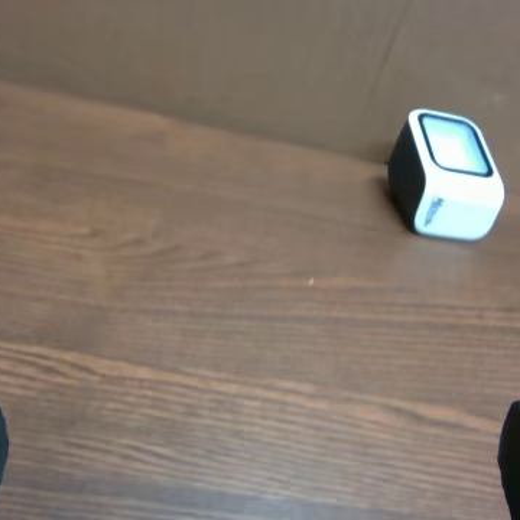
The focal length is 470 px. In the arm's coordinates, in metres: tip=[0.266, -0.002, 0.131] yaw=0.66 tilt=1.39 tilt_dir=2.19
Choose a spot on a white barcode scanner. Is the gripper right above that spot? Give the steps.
White barcode scanner: pixel (444, 178)
Going straight down, the gripper lands: below the picture
Error right in the picture ≈ 0.212 m
Error up in the picture ≈ 0.350 m
Picture right, in the arm's axes = (cos(yaw), sin(yaw)) = (cos(0.66), sin(0.66)) = (0.790, 0.613)
Picture up, in the arm's axes = (-sin(yaw), cos(yaw)) = (-0.613, 0.790)
Move = error right × picture right + error up × picture up = 0.212 × (0.790, 0.613) + 0.350 × (-0.613, 0.790) = (-0.047, 0.406) m
New position = tip + move = (0.266, -0.002) + (-0.047, 0.406) = (0.219, 0.404) m
Length of the move = √((-0.047)² + 0.406²) = 0.409 m
Lined up (within 0.02 m)? 0.409 ≥ 0.02, so no
